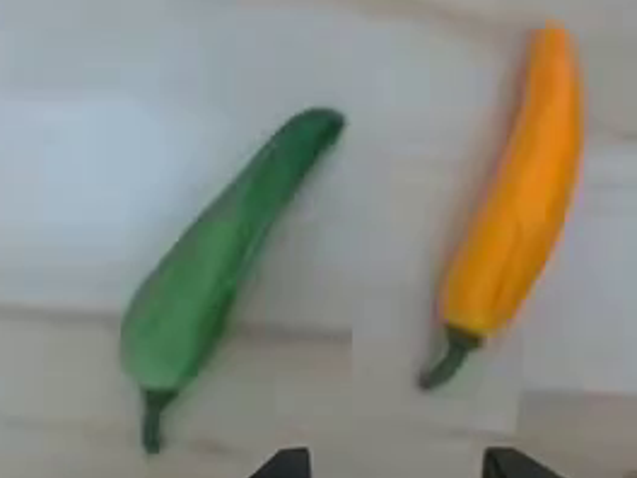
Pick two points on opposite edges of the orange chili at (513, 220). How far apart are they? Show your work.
True span ≈ 5.7 cm
Edges: (460, 365), (574, 57)
Apparent span = √((574 - 460)² + (365 - 57)²) = 328 px
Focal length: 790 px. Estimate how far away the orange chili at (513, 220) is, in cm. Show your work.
Depth = focal length · true span / apparent span = 790 · 5.7 / 328 = 13.7 cm
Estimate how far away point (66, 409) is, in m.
0.138
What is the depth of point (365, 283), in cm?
14.1
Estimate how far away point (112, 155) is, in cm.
13.6
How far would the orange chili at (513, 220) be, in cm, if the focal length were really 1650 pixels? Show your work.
Depth = focal length · true span / apparent span = 1650 · 5.7 / 328 = 28.7 cm
